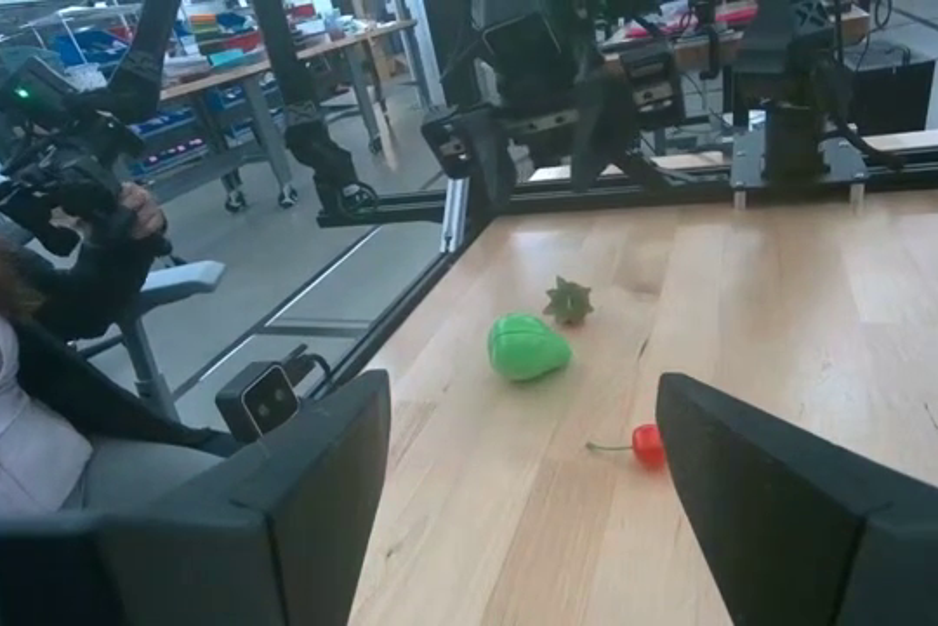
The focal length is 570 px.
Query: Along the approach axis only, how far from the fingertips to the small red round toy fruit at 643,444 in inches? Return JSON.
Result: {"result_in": 6.9}
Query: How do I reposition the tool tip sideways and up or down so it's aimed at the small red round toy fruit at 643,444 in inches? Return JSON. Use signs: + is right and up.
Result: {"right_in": 3.3, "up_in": -5.0}
